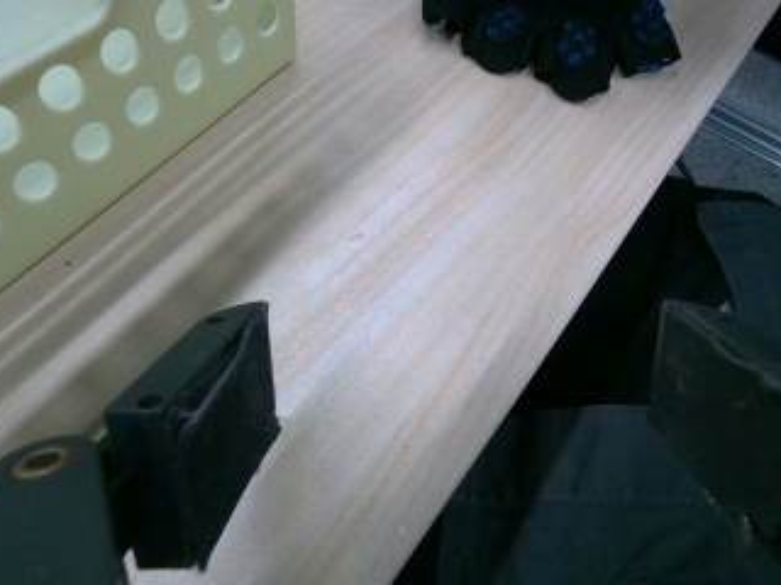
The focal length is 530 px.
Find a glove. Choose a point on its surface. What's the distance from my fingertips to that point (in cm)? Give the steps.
Where the fingertips would meet: pixel (467, 327), depth ≈ 11.4 cm
Glove: pixel (567, 37), depth ≈ 17.9 cm
Ahead = object depth - fingertip depth = 17.9 - 11.4 = 6.5 cm
Right of the fingertips ≈ 4.0 cm
Down from the fingertips ≈ -9.4 cm
Total distance = √(ahead² + right² + down²) = √(6.5² + 4.0² + (-9.4)²) = 12.1 cm
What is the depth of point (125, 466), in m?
0.06
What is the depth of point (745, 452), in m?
0.07
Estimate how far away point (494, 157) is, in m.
0.17
